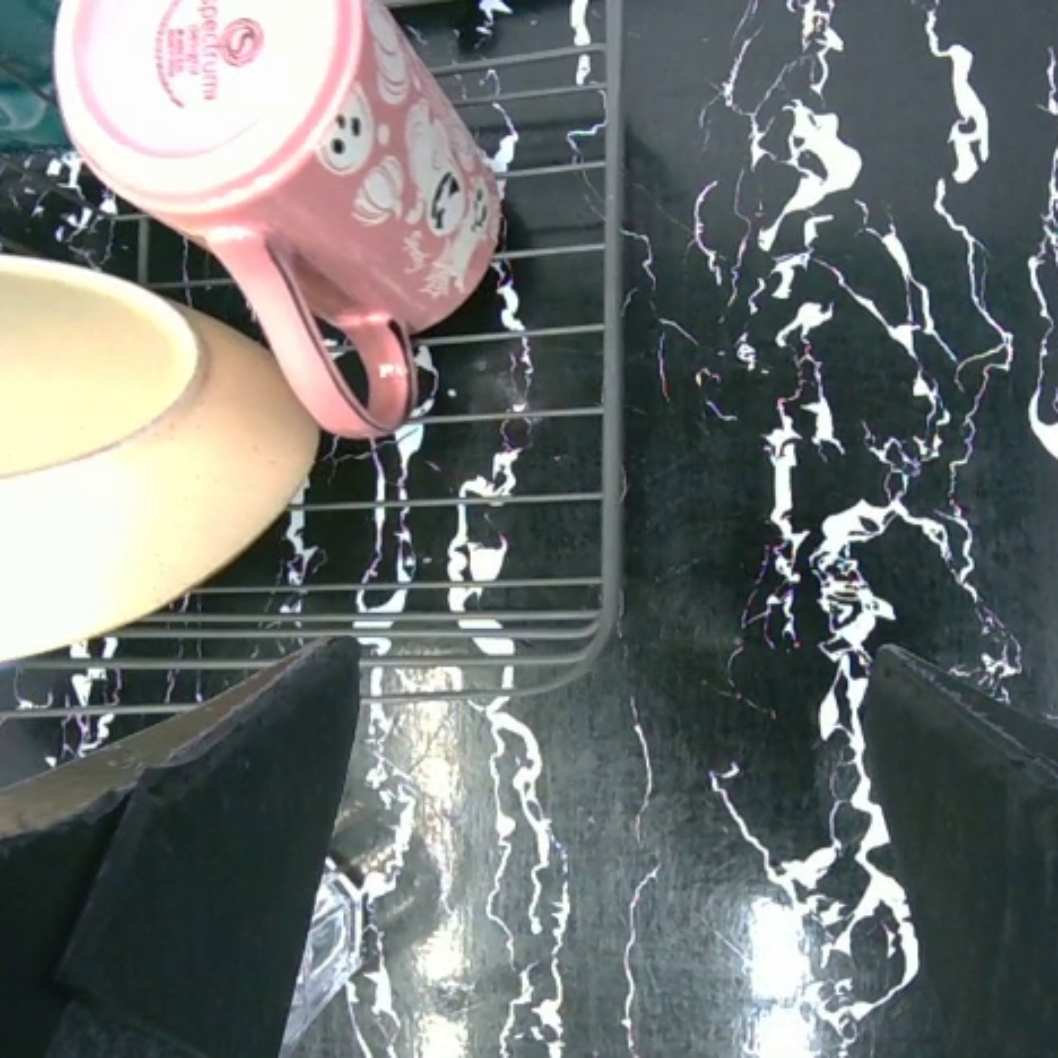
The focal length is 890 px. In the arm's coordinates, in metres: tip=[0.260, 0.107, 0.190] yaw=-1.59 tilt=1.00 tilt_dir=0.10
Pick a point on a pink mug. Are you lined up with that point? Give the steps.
Pink mug: at (279, 129)
Spot straight below the gripper: (701, 662)
Error right in the picture: about -0.086 m
Error up in the picture: about 0.130 m
Picture right, in the arm's axes = (cos(yaw), sin(yaw)) = (cos(-1.59), sin(-1.59)) = (-0.019, -1.000)
Picture up, in the arm's axes = (-sin(yaw), cos(yaw)) = (1.000, -0.019)
Move = error right * picture right + error up * picture up = -0.086 * (-0.019, -1.000) + 0.130 * (1.000, -0.019) = (0.132, 0.084) m
Target = tip + move = (0.260, 0.107) + (0.132, 0.084) = (0.392, 0.191) m
Distance to move = sqrt(0.132^2 + 0.084^2) = 0.156 m
Lined up (within 0.02 m)? 0.156 >= 0.02, so no
